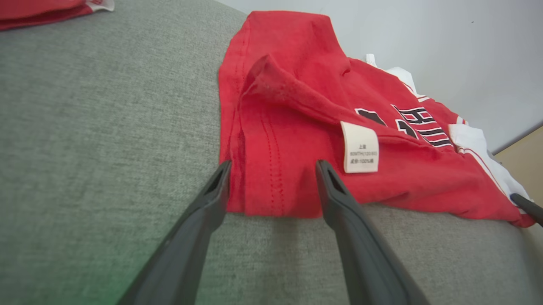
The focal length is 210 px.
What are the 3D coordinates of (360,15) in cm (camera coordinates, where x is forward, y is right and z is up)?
(47.3, 21.4, 34.7)

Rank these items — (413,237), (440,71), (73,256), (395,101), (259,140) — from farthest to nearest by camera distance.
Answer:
(440,71), (395,101), (413,237), (259,140), (73,256)

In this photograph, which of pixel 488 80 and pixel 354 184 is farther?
pixel 488 80

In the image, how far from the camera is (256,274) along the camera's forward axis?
8.7 cm

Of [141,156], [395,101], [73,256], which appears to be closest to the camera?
[73,256]

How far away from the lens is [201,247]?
70 millimetres

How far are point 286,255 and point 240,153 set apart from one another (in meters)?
0.057

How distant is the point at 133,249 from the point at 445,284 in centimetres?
19.2

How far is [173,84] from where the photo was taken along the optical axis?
0.120 metres

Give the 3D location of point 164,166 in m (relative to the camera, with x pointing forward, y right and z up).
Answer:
(0.092, -0.048, -0.002)

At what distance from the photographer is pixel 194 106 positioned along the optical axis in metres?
0.118

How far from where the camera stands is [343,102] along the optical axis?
16.5 cm

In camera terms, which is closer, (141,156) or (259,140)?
(141,156)

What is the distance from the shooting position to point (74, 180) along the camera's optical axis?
0.244 feet

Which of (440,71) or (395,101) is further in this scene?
(440,71)

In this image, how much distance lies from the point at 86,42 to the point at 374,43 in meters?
0.615

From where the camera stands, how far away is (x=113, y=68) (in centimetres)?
10.8

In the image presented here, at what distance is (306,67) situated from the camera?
0.177 meters

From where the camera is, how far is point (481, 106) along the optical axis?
2.489ft

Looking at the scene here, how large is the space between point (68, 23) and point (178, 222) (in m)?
0.144

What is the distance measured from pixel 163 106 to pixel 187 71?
0.037 m

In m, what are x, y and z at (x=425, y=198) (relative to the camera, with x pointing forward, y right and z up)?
(0.162, 0.126, -0.031)

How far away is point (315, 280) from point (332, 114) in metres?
0.097
